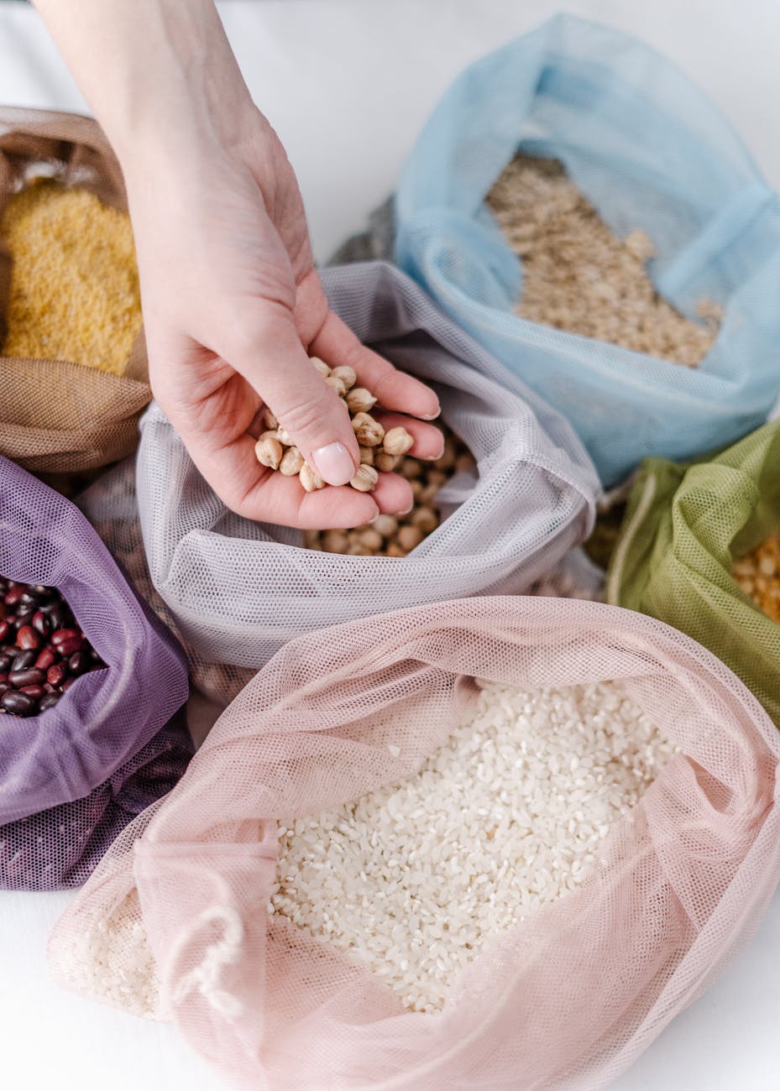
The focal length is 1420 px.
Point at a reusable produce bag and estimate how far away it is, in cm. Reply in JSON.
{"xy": [316, 587], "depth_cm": 49.0}
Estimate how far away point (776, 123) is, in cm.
63.4
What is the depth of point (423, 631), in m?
0.483
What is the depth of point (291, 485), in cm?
50.8
